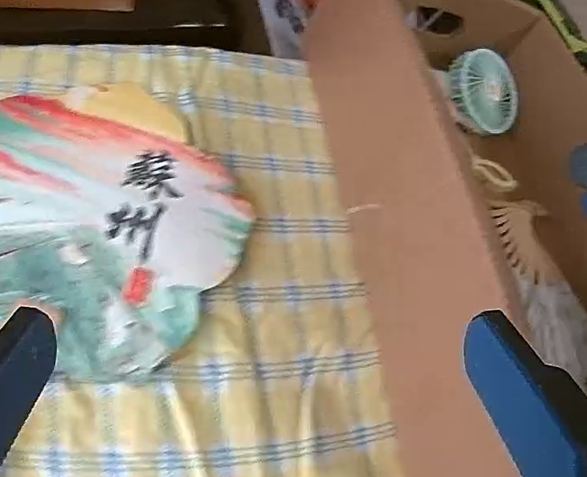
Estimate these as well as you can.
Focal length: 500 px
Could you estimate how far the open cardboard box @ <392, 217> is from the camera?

29.9cm.

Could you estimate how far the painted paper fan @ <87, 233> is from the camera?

26.0cm.

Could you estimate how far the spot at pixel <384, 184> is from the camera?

30.6cm.

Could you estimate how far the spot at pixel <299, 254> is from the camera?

32.1cm.

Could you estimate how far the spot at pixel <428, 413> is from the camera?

26.3cm.

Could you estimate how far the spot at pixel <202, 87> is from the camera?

34.5cm.

